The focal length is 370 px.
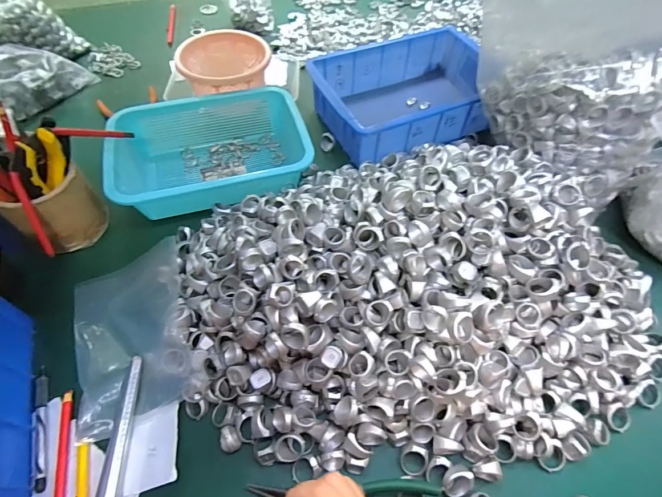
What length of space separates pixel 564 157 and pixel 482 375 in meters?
0.313

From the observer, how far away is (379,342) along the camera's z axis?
352mm

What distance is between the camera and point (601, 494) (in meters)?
0.329

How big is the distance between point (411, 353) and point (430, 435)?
84 mm

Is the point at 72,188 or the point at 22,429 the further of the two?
the point at 72,188

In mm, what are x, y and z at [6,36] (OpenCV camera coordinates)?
(-526, -341, 617)

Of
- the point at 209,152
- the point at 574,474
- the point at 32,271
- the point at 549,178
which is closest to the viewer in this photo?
the point at 574,474

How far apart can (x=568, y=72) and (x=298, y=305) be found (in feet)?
1.347

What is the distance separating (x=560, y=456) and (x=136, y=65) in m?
0.902

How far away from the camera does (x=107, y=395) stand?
1.244 feet

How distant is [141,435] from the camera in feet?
1.176

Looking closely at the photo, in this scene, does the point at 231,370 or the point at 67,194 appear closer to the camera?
the point at 231,370

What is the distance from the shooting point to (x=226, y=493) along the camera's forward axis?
34.3 cm

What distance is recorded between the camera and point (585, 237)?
1.433 feet

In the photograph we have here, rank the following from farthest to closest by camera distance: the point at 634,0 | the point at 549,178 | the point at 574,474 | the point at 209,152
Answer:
the point at 634,0
the point at 209,152
the point at 549,178
the point at 574,474

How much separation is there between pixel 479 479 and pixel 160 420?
0.315m

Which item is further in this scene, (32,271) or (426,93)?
(426,93)

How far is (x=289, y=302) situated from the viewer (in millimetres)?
349

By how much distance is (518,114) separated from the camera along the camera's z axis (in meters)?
0.483

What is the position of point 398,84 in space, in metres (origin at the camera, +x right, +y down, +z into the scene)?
(0.134, -0.324, 0.744)

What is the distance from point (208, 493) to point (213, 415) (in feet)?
0.233

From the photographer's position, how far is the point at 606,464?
344mm

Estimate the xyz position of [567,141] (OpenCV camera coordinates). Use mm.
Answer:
(295, -132, 461)
